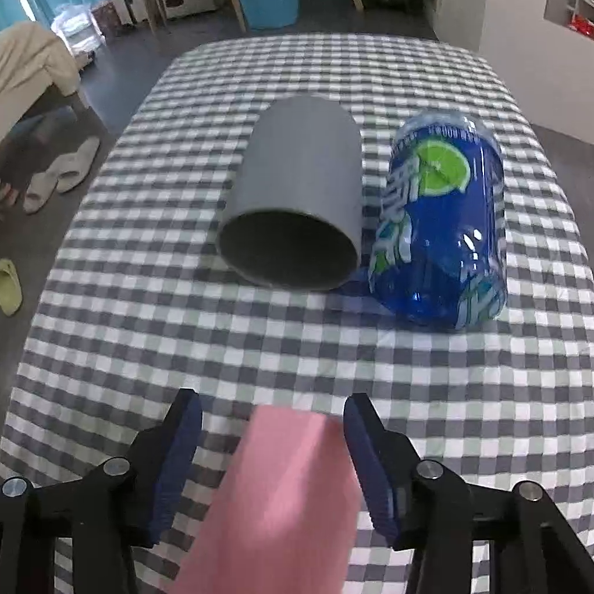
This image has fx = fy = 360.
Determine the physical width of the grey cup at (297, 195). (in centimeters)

Close to 6.4 centimeters.

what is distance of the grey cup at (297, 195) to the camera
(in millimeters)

147 millimeters or so.

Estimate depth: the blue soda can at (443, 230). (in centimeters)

About 13.5 centimeters.

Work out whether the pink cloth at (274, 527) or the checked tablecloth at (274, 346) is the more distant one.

That's the checked tablecloth.

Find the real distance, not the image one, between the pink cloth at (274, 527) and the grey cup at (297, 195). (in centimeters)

About 12.7 centimeters.

